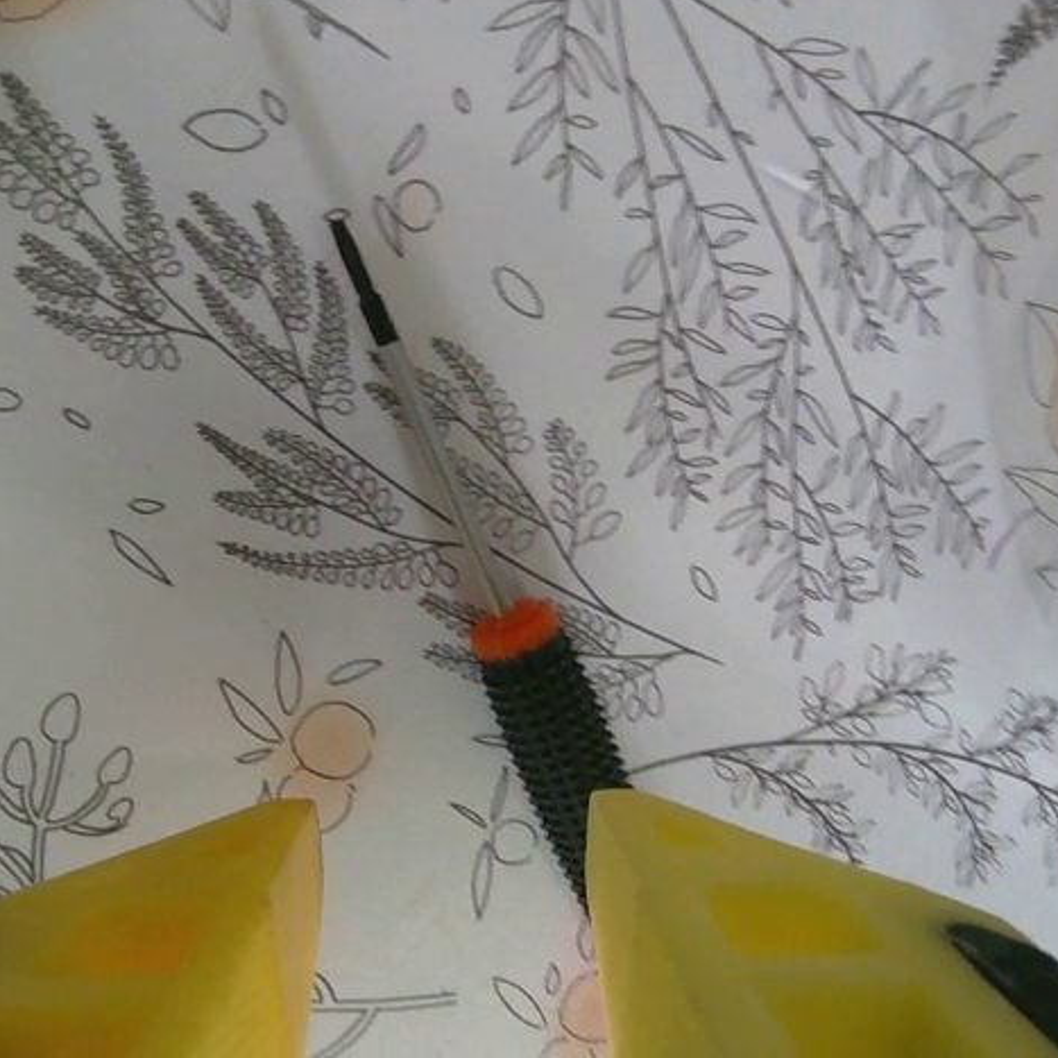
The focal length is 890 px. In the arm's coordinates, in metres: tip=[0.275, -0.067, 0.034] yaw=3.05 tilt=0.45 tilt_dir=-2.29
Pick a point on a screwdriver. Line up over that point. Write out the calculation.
Screwdriver: pixel (556, 730)
Spot straight below the gripper: (409, 765)
Gap right in the picture ≈ 0.014 m
Gap up in the picture ≈ 0.007 m
Picture right, in the arm's axes = (cos(yaw), sin(yaw)) = (cos(3.05), sin(3.05)) = (-0.996, 0.091)
Picture up, in the arm's axes = (-sin(yaw), cos(yaw)) = (-0.091, -0.996)
Move = gap right × picture right + gap up × picture up = 0.014 × (-0.996, 0.091) + 0.007 × (-0.091, -0.996) = (-0.015, -0.006) m
New position = tip + move = (0.275, -0.067) + (-0.015, -0.006) = (0.260, -0.073) m
Length of the move = √((-0.015)² + (-0.006)²) = 0.016 m
Lined up before the move (within 0.02 m)? 0.016 < 0.02, so yes
